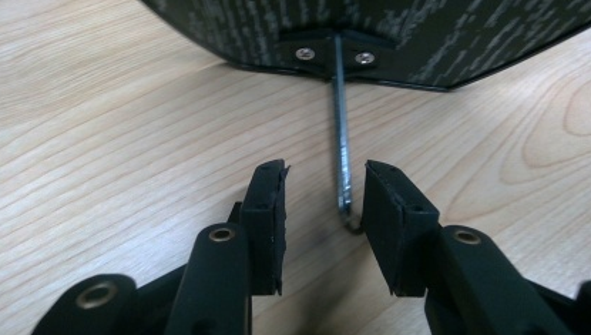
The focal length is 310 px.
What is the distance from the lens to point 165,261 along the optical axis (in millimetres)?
102

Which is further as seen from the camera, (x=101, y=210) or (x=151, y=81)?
(x=151, y=81)

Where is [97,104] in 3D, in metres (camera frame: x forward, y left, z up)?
(0.138, 0.089, 0.028)

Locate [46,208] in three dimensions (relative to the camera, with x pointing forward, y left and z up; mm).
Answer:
(111, 91, -15)

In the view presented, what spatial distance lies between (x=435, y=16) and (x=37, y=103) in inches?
6.59

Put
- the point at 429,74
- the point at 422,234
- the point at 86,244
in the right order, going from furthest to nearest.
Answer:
the point at 429,74, the point at 86,244, the point at 422,234

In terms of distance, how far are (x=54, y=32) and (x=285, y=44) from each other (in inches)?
5.28

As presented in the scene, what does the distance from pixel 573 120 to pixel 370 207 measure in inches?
4.59

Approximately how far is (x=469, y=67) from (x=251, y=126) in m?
0.09

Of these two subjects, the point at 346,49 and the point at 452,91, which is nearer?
the point at 346,49

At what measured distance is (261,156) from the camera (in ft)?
0.41

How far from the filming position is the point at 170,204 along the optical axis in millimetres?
113

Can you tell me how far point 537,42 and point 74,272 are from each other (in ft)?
0.57

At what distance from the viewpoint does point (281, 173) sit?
90mm

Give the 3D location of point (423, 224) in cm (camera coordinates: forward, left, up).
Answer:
(7.1, -2.9, -1.3)

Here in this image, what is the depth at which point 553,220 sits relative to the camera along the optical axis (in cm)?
11.2

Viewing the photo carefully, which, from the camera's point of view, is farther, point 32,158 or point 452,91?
point 452,91

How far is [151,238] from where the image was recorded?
106mm

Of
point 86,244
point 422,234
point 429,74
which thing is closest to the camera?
point 422,234

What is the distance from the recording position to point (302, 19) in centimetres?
11.2

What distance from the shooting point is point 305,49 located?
4.88 inches

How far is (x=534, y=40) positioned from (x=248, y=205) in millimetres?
113

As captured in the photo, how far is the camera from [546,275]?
0.331 feet
